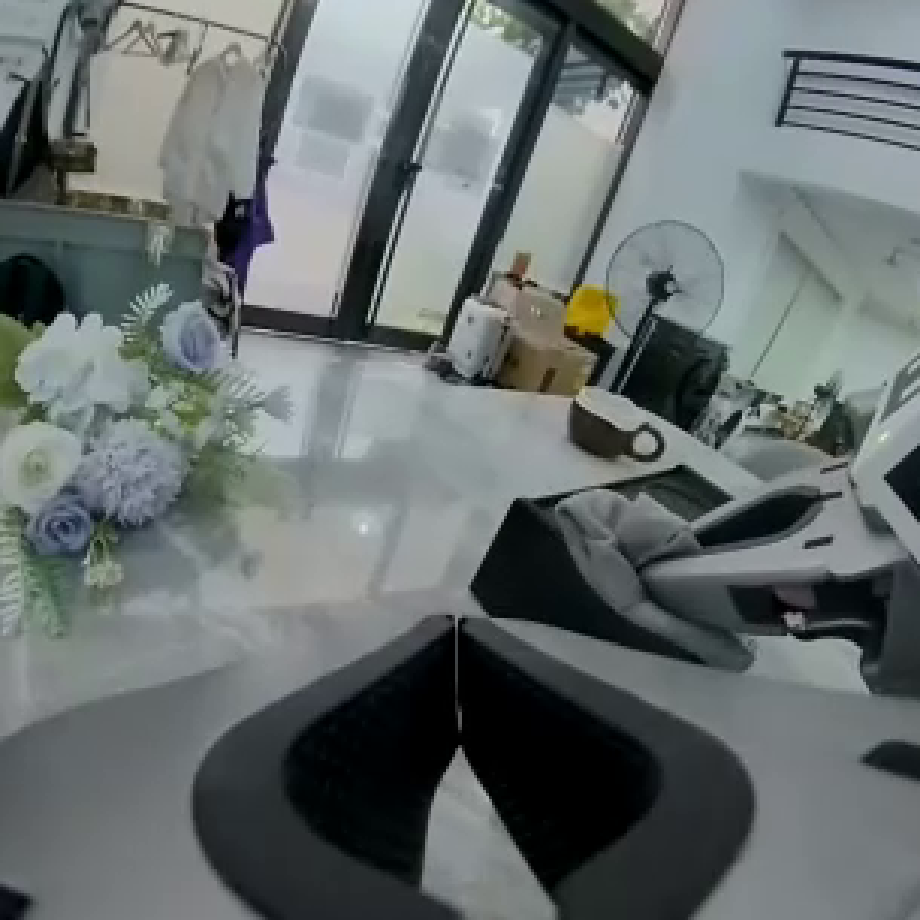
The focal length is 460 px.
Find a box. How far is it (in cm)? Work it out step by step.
Location: (556, 369)
Opposite edges: (504, 357), (590, 375)
Apparent size = √((590 - 504)² + (375 - 357)²) = 88 px
Real size ≈ 57.0 cm
Depth = focal length × real size / apparent size = 460 × 57.0 / 88 = 298.0 cm
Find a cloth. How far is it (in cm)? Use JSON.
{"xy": [206, 158], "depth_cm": 177.9}
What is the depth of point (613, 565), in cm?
20.8
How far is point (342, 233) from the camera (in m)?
2.600
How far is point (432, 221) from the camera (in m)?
2.809
